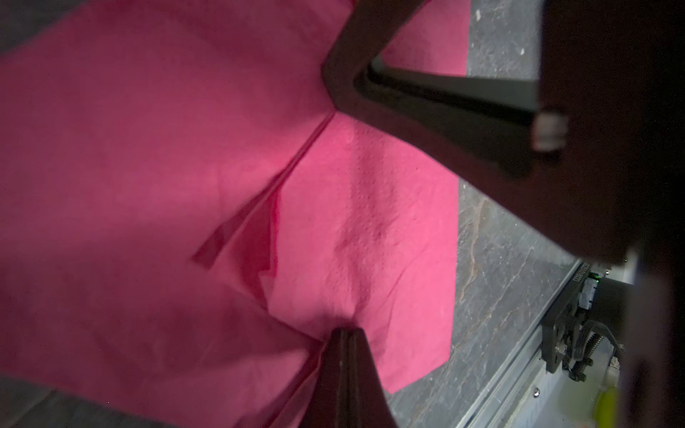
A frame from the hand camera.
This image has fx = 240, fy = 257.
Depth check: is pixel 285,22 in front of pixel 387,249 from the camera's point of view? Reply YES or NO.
YES.
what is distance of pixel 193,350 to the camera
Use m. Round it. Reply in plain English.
In camera coordinates, pixel 193,350 has a depth of 0.07 metres.
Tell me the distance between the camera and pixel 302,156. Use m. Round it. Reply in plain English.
Pixel 302,156 is at a depth of 0.08 metres.
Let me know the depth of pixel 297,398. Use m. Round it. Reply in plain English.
Seen from the camera, pixel 297,398 lies at a depth of 0.09 metres.
